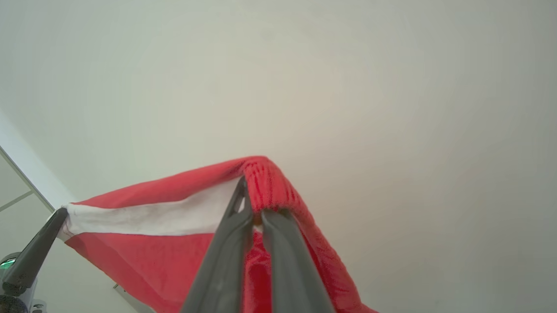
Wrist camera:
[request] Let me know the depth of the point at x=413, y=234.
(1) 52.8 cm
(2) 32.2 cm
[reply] 2
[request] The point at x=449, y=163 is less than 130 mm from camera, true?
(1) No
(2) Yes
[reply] 1
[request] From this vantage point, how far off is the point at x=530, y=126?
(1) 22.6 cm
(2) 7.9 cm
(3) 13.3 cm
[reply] 1
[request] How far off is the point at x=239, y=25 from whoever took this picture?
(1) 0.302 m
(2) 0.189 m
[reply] 1
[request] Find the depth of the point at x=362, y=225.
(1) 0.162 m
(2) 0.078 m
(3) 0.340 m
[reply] 3
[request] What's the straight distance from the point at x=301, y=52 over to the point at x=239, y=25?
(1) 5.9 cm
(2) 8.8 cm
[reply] 2
